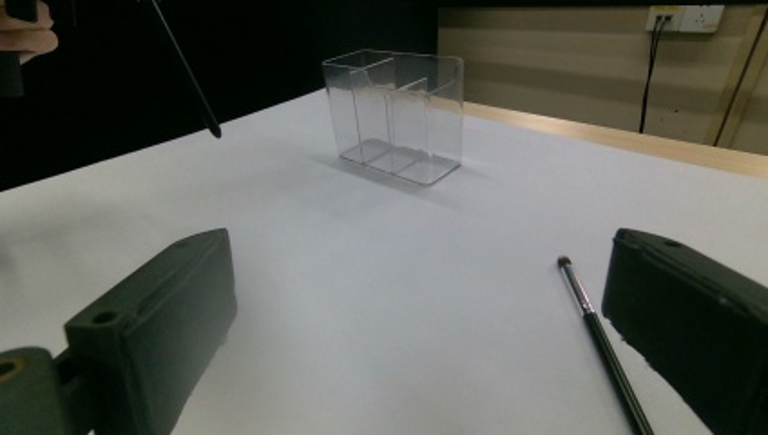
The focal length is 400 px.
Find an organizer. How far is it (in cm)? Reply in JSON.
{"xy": [395, 91], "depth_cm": 32.8}
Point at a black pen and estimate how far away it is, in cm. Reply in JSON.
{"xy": [633, 410], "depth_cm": 16.9}
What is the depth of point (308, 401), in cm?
19.3
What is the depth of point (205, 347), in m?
0.08
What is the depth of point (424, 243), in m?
0.29
